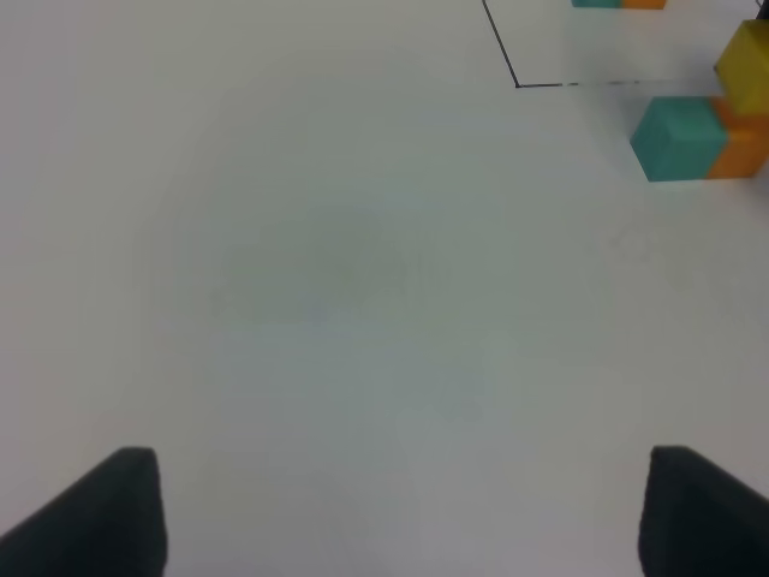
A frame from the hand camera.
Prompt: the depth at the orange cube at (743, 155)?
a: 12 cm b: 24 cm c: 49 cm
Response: c

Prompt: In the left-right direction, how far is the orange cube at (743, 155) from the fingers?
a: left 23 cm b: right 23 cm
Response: b

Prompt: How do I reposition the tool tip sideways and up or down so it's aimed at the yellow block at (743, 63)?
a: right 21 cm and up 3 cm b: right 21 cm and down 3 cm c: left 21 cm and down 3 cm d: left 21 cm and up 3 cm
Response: a

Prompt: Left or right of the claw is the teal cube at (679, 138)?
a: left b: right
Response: b

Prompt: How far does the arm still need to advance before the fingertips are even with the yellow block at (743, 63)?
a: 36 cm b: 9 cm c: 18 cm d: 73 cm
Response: a

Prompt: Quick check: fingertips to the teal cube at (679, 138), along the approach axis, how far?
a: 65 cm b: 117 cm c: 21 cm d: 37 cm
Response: d

